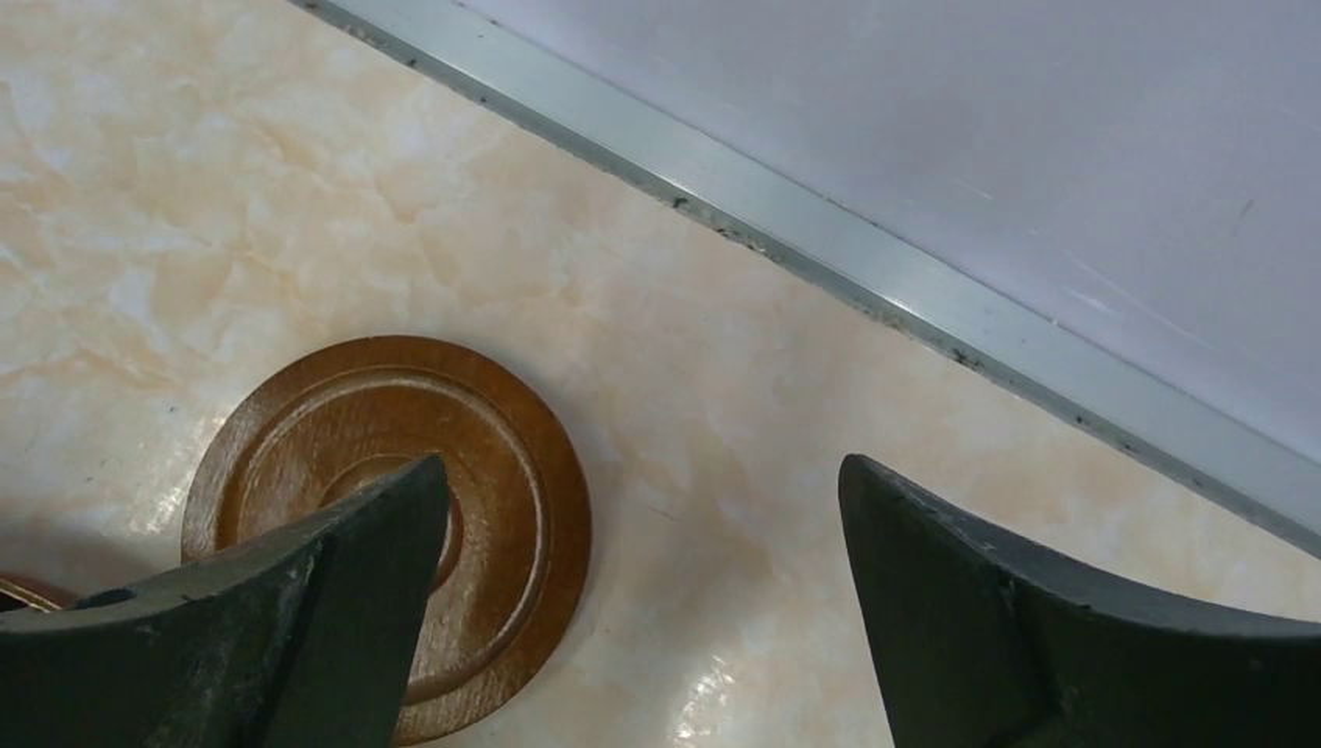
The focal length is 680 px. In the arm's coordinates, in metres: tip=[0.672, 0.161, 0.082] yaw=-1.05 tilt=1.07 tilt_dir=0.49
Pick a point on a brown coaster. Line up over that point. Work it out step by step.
Brown coaster: at (382, 401)
Spot straight below the gripper: (636, 482)
Error right in the picture ≈ -0.072 m
Error up in the picture ≈ 0.022 m
Picture right, in the arm's axes = (cos(yaw), sin(yaw)) = (cos(-1.05), sin(-1.05)) = (0.498, -0.867)
Picture up, in the arm's axes = (-sin(yaw), cos(yaw)) = (0.867, 0.498)
Move = error right × picture right + error up × picture up = -0.072 × (0.498, -0.867) + 0.022 × (0.867, 0.498) = (-0.017, 0.073) m
Goal = tip + move = (0.672, 0.161) + (-0.017, 0.073) = (0.655, 0.234) m
Length of the move = √((-0.017)² + 0.073²) = 0.075 m
Lined up before the move (within 0.02 m)? 0.075 ≥ 0.02, so no
